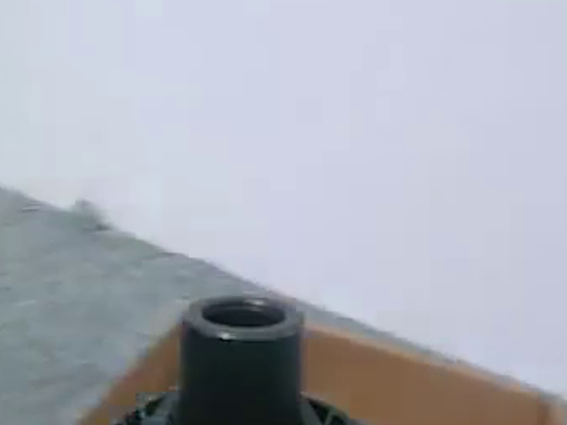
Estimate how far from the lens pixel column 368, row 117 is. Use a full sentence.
The distance between the lens and pixel column 368, row 117 is 46.7 cm.
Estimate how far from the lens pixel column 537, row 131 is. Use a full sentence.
The distance between the lens and pixel column 537, row 131 is 43.0 cm.
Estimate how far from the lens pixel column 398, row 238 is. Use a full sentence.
The distance between the lens and pixel column 398, row 238 is 47.6 cm.
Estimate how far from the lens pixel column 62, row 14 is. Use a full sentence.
The distance between the lens and pixel column 62, row 14 is 52.2 cm.
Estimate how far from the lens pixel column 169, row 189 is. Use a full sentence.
The distance between the lens and pixel column 169, row 189 is 52.7 cm.
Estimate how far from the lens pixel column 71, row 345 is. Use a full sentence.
The distance between the lens and pixel column 71, row 345 is 36.6 cm.
